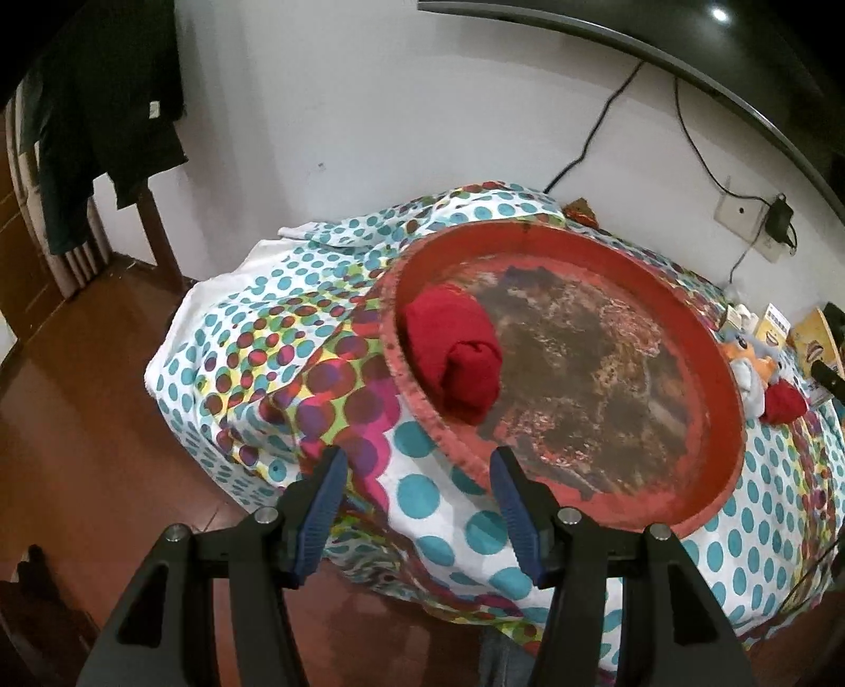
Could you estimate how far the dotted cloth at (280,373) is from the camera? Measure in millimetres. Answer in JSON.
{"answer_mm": 338}
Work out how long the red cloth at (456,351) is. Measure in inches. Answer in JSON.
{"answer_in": 3.6}
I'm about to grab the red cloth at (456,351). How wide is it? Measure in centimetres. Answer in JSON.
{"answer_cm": 4.7}
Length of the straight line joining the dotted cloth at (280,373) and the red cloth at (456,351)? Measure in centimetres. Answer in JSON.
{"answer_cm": 24.7}
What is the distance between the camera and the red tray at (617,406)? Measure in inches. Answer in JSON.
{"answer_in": 8.3}
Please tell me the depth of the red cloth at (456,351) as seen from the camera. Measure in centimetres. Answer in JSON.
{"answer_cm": 16.0}
